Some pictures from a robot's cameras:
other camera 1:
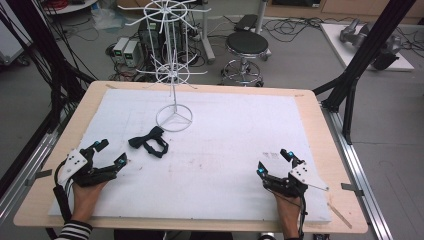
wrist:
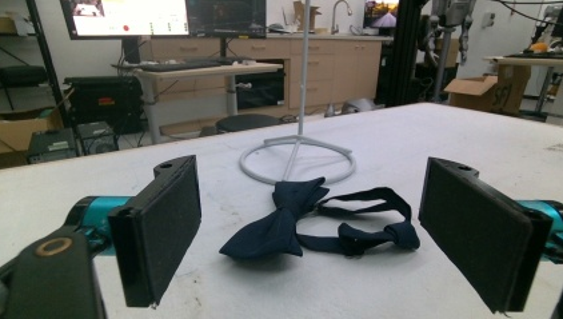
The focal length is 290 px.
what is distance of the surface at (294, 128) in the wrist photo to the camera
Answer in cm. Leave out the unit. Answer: 48.7
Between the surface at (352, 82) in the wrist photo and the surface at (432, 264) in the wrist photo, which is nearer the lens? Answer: surface at (432, 264) in the wrist photo
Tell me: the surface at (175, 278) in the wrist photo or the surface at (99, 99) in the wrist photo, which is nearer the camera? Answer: surface at (175, 278) in the wrist photo
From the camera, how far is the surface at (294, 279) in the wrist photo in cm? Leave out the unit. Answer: 17.7
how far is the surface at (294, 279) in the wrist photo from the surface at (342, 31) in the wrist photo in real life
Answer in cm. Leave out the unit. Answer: 366.6
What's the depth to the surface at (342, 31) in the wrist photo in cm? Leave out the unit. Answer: 340.6
